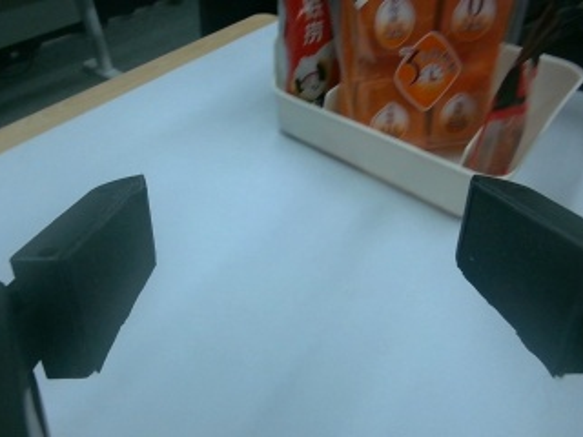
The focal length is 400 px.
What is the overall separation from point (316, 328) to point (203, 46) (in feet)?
1.55

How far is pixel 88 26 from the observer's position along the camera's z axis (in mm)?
1616

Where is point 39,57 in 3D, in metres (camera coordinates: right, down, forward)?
(-1.245, -0.796, 1.908)

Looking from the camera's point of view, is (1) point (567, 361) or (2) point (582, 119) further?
(2) point (582, 119)

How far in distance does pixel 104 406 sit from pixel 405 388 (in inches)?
6.71

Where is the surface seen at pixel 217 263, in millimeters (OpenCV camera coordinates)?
(-54, 33, 288)

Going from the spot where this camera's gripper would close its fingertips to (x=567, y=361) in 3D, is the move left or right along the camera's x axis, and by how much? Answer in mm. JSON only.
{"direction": "right", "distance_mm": 50}

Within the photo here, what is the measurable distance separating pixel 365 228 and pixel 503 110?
129 mm

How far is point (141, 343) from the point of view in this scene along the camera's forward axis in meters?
0.24

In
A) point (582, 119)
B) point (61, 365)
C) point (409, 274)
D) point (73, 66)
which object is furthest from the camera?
point (73, 66)

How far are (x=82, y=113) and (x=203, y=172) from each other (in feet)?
0.63

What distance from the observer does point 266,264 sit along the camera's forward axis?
28.8 cm

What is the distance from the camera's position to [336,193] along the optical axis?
345mm

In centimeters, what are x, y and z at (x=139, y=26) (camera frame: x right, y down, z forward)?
(-85.3, -107.8, 218.7)

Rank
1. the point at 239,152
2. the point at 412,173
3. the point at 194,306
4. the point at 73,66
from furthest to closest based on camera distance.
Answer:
the point at 73,66, the point at 239,152, the point at 412,173, the point at 194,306

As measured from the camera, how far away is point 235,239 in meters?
0.30

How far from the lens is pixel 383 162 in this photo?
336 mm

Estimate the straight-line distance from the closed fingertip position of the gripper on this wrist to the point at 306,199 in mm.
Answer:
232

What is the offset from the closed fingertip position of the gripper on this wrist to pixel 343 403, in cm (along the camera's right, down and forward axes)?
(2.7, 10.9, 11.5)

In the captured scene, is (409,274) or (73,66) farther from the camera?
(73,66)

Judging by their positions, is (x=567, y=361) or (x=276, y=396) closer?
(x=567, y=361)

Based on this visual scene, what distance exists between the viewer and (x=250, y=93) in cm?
45.8

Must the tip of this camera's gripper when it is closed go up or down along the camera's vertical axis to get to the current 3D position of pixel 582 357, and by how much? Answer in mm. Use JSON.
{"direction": "down", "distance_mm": 31}

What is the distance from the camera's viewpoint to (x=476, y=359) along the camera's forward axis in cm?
24.4

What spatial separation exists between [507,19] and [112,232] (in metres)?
0.36

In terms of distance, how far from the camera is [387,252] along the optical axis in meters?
0.30

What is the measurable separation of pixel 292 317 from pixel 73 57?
2.16 meters
